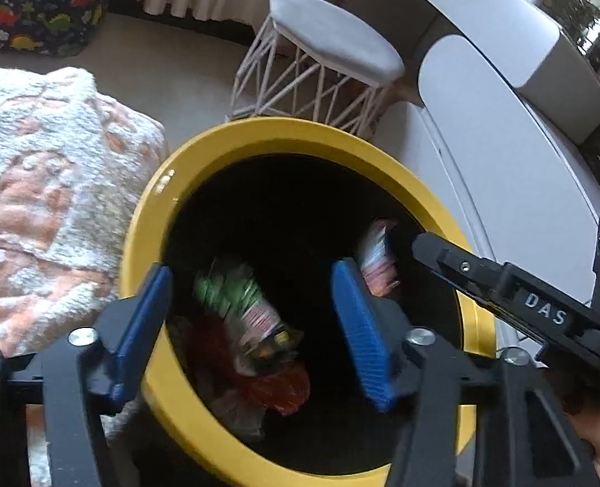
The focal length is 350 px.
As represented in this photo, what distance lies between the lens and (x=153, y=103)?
34.87 inches

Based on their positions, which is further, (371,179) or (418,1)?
(418,1)

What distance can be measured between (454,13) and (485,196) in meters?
0.396

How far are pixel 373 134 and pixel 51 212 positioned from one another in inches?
31.09

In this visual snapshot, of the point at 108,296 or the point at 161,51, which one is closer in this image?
the point at 108,296

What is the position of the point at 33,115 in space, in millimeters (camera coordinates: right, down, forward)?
(-181, -82, 172)

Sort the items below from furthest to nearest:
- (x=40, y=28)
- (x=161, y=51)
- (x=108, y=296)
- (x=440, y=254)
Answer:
(x=161, y=51), (x=40, y=28), (x=440, y=254), (x=108, y=296)

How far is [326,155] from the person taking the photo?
27.5 cm

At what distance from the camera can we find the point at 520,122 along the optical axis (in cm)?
43.5

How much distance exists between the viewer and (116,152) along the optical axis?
216mm

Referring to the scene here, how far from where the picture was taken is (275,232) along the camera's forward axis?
12.84 inches

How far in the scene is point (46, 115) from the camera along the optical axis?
0.582 feet

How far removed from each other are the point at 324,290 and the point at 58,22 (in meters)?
1.038

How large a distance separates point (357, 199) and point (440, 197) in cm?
36.1

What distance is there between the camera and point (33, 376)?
5.9 centimetres

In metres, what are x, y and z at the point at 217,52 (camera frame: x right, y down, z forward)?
(-0.298, -0.711, 1.124)

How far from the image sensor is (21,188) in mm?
149

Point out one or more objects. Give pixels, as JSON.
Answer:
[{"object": "pink wrapper", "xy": [378, 257]}, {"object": "white wire stool", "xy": [322, 67]}]
